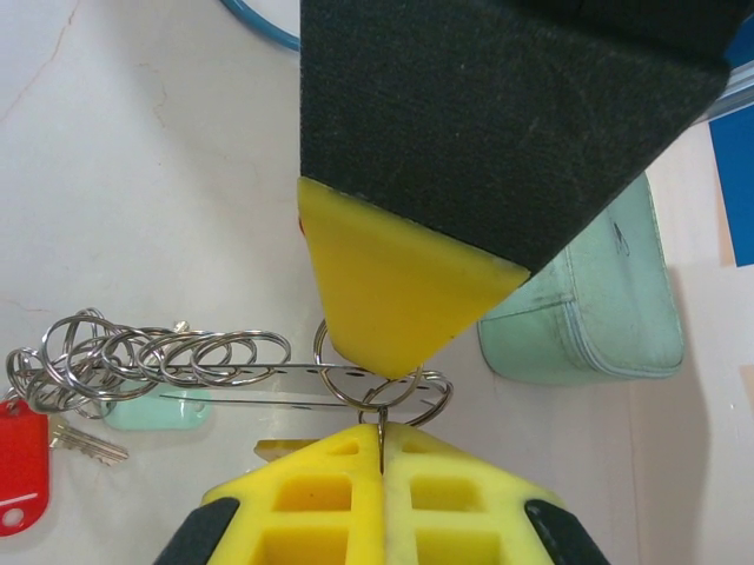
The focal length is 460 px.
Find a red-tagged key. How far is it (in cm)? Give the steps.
Position in the image: (25, 447)
Edges: (24, 403), (24, 529)
Size in the image = 529 - 403 = 126 px
True size ≈ 4.6 cm
Depth = focal length · true size / size in the image = 460 · 4.6 / 126 = 16.8 cm
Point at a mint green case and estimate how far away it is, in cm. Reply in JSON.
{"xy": [595, 318], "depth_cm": 34.8}
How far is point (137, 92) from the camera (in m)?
0.241
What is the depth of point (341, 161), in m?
0.066
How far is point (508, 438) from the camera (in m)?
0.391
